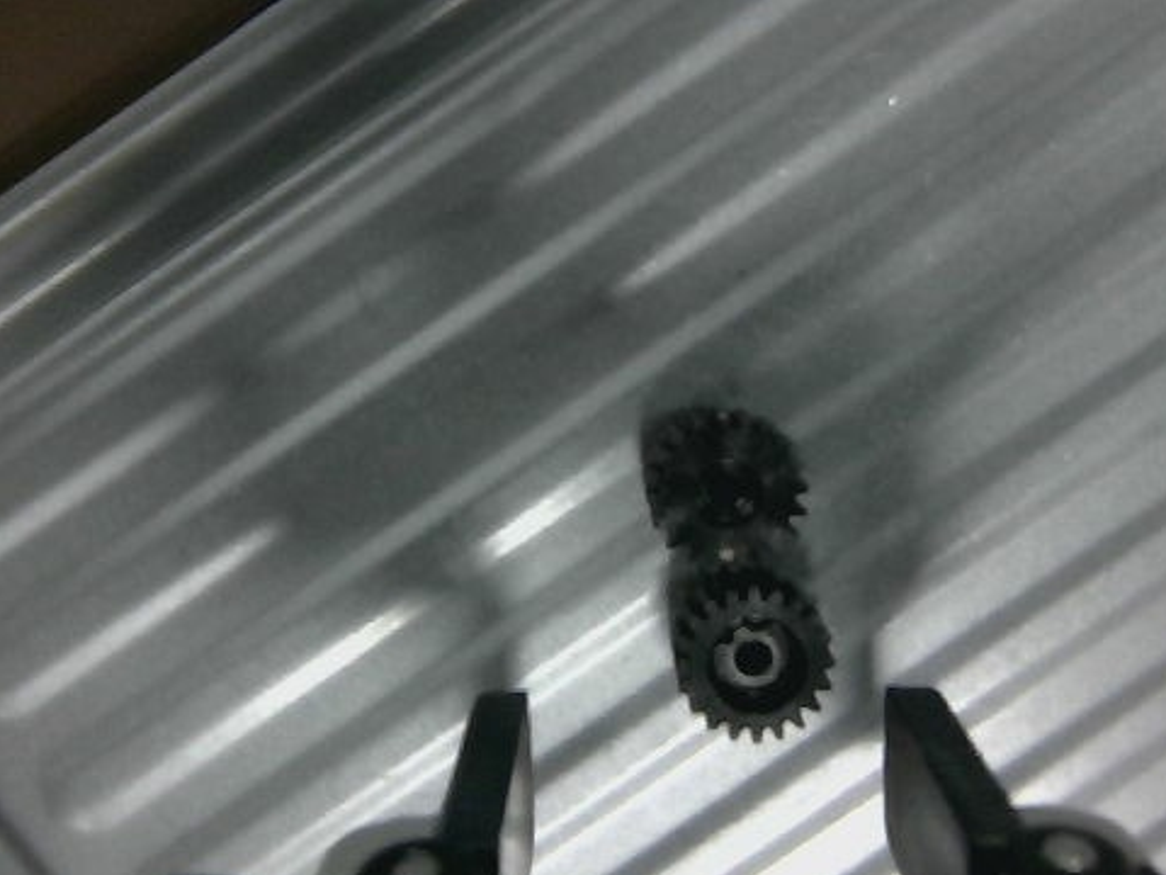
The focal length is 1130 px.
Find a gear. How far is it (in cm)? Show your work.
Location: (754, 652)
Endpoints: (739, 572), (765, 730)
Apparent span = sqrt((765 - 739)**2 + (730 - 572)**2) = 160 px
True span ~ 2.1 cm
Distance from the camera = focal length * true span / apparent span = 1130 * 2.1 / 160 = 14.8 cm
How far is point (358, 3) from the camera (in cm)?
15.3
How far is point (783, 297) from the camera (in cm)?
15.8
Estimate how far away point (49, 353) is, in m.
0.155
